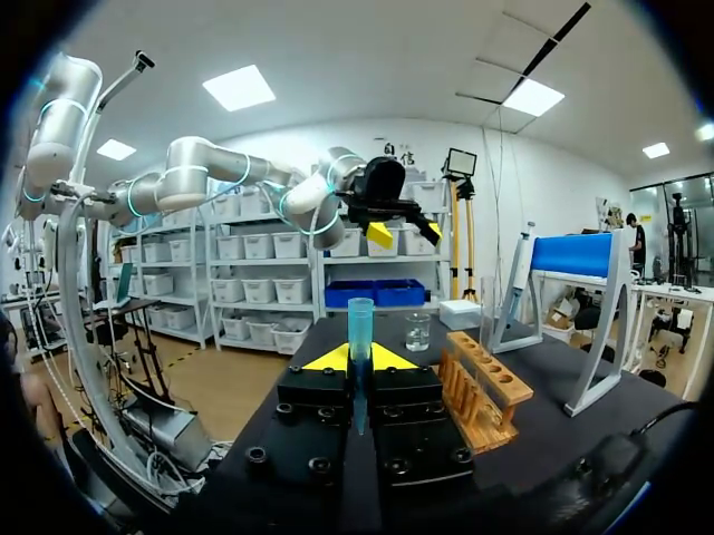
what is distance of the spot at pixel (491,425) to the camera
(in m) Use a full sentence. The spot at pixel (491,425) appears at a camera distance of 0.22 m.
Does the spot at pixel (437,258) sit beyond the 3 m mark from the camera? No
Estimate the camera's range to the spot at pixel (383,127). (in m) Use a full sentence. The camera is separated from the spot at pixel (383,127) by 2.49 m.
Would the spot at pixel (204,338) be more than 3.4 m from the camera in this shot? No
